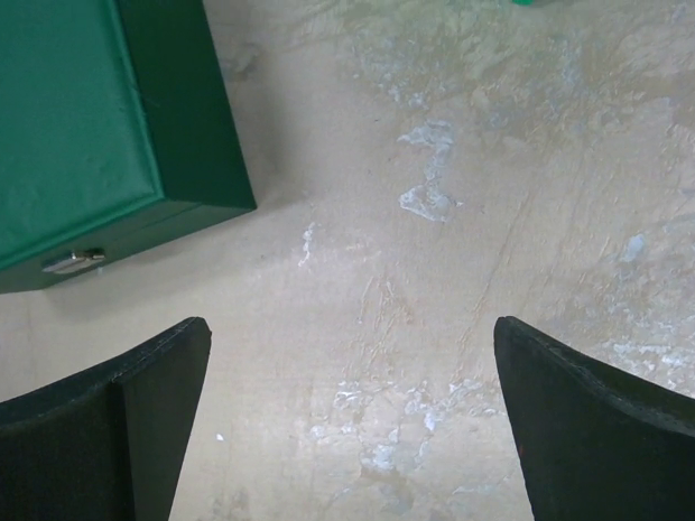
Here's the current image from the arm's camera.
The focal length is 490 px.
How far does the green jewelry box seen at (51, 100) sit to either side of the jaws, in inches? left: 6.7 in
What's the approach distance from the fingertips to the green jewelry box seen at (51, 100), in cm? ~16.5 cm
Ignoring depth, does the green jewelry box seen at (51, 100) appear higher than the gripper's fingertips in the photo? yes
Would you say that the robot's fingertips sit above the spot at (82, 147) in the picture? no
